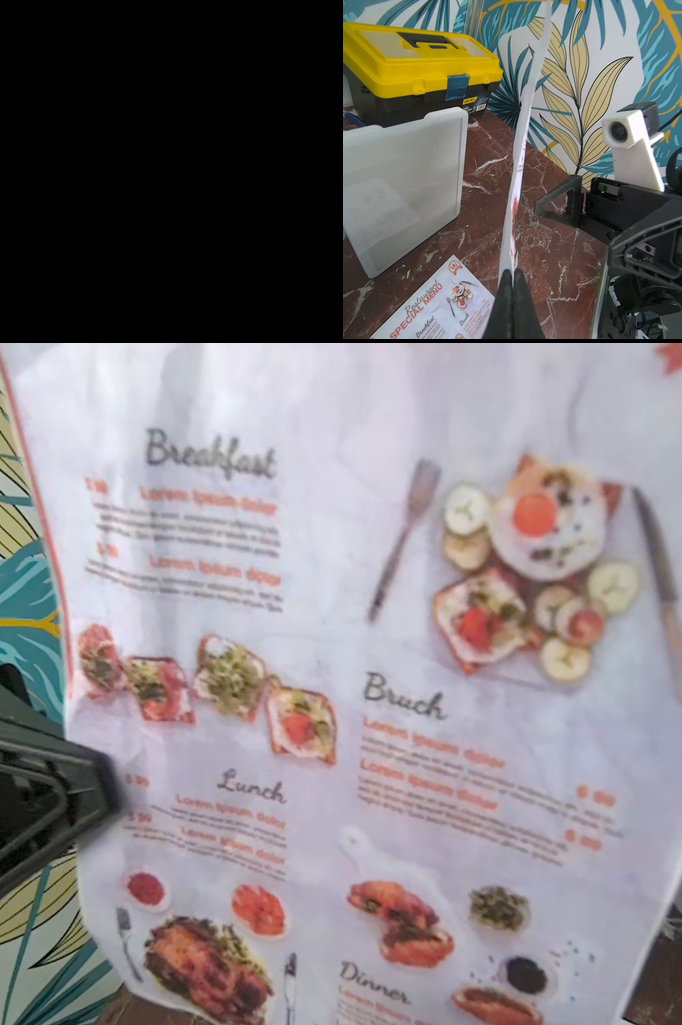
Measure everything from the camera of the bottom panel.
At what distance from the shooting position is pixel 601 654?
0.101 m

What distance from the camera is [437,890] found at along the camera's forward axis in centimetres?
12.9

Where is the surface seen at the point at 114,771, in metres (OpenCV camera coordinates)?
(-0.058, 0.021, 0.158)

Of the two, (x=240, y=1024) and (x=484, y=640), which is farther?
(x=240, y=1024)

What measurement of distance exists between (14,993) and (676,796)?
0.820 metres

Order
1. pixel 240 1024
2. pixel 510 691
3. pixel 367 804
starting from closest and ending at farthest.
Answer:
pixel 510 691
pixel 367 804
pixel 240 1024

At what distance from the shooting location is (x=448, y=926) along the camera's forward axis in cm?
13.1

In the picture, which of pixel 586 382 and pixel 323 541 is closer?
pixel 586 382

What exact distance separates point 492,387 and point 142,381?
6.3 cm

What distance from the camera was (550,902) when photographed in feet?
0.392

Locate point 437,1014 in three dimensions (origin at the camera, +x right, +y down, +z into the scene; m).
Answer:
(0.022, 0.072, 0.141)

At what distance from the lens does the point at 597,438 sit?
9.0 centimetres

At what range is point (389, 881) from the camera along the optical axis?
13.4 cm

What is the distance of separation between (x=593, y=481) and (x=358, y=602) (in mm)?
42

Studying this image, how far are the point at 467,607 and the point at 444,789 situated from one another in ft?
0.111

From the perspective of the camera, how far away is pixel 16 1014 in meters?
0.712

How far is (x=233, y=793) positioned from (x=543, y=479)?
0.292 ft

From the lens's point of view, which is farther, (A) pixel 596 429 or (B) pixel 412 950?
(B) pixel 412 950

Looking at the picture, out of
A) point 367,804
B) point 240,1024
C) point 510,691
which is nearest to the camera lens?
point 510,691

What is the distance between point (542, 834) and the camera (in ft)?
0.379

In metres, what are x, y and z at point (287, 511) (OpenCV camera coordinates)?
(-0.010, -0.028, 0.114)

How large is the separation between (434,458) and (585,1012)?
0.103 m

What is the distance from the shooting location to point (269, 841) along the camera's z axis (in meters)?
0.143
